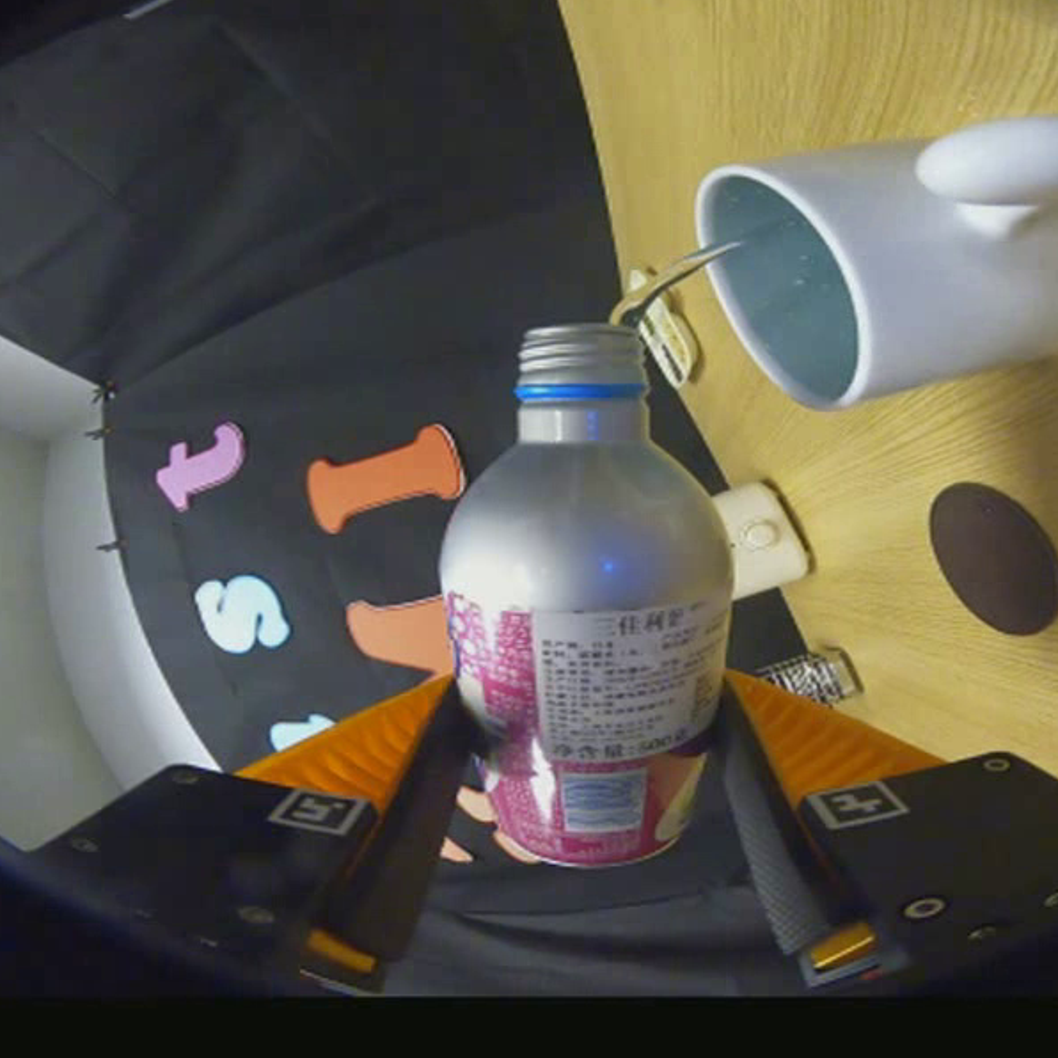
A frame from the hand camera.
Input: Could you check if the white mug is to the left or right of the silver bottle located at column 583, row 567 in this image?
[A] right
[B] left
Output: [A]
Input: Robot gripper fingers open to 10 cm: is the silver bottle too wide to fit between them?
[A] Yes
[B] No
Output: [B]
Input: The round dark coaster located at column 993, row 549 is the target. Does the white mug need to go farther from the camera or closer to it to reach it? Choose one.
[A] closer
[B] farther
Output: [B]
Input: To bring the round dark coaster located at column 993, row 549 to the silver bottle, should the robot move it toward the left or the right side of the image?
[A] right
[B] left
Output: [B]
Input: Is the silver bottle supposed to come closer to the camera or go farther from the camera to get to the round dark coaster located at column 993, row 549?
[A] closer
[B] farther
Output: [B]
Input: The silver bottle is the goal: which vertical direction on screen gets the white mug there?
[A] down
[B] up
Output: [A]
